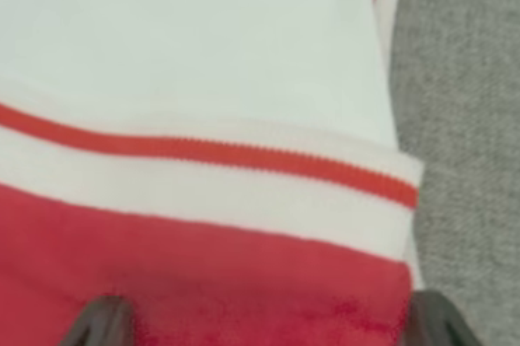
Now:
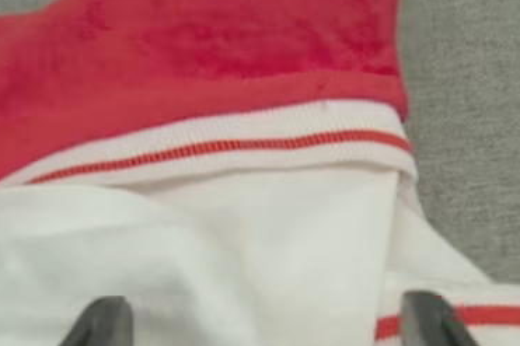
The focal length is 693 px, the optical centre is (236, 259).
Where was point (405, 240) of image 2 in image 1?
out of view
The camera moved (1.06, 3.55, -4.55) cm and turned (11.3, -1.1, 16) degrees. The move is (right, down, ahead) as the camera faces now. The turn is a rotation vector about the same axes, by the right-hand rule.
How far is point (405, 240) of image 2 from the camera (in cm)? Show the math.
In image 1: out of view, so can't triangulate
Estimated depth ≈ 13.3 cm
